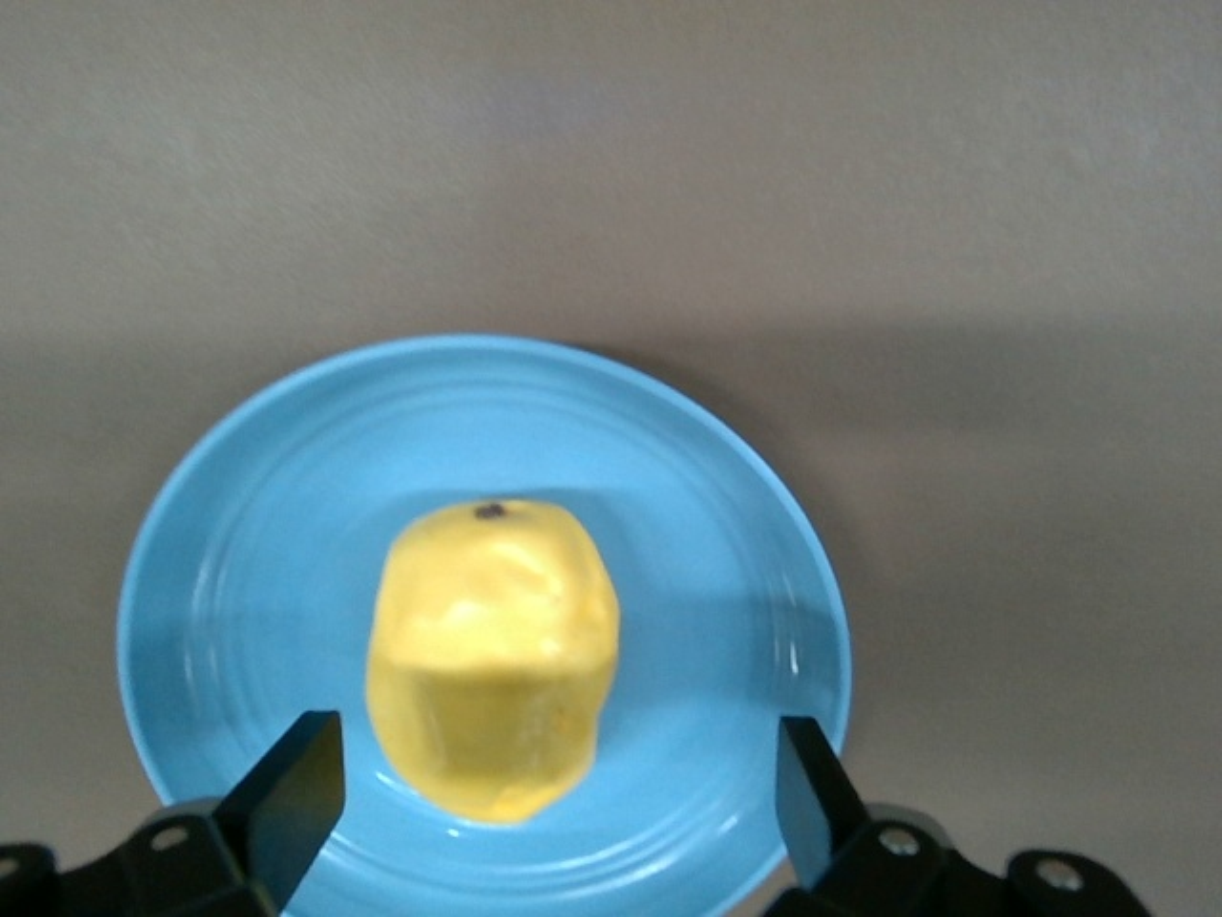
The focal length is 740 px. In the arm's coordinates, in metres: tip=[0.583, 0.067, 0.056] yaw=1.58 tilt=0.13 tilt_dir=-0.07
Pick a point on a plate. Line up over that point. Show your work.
Plate: at (231, 575)
Going straight down, the gripper lands at: (570, 701)
Error right in the image ≈ -0.097 m
Error up in the image ≈ 0.017 m
Image right, in the arm's axes = (cos(yaw), sin(yaw)) = (cos(1.58), sin(1.58)) = (-0.009, 1.000)
Image up, in the arm's axes = (-sin(yaw), cos(yaw)) = (-1.000, -0.009)
Move = error right × image right + error up × image up = -0.097 × (-0.009, 1.000) + 0.017 × (-1.000, -0.009) = (-0.016, -0.097) m
Goal = tip + move = (0.583, 0.067) + (-0.016, -0.097) = (0.567, -0.030) m
Distance to move = √((-0.016)² + (-0.097)²) = 0.098 m
Lined up before moving (within 0.02 m)? 0.098 ≥ 0.02, so no
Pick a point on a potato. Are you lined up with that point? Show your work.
Potato: at (493, 652)
Going straight down, the gripper lands at: (570, 701)
Error right in the image ≈ -0.016 m
Error up in the image ≈ 0.016 m
Image right, in the arm's axes = (cos(yaw), sin(yaw)) = (cos(1.58), sin(1.58)) = (-0.009, 1.000)
Image up, in the arm's axes = (-sin(yaw), cos(yaw)) = (-1.000, -0.009)
Move = error right × image right + error up × image up = -0.016 × (-0.009, 1.000) + 0.016 × (-1.000, -0.009) = (-0.016, -0.016) m
Goal = tip + move = (0.583, 0.067) + (-0.016, -0.016) = (0.567, 0.051) m
Distance to move = √((-0.016)² + (-0.016)²) = 0.023 m
Lined up (within 0.02 m)? 0.023 ≥ 0.02, so no
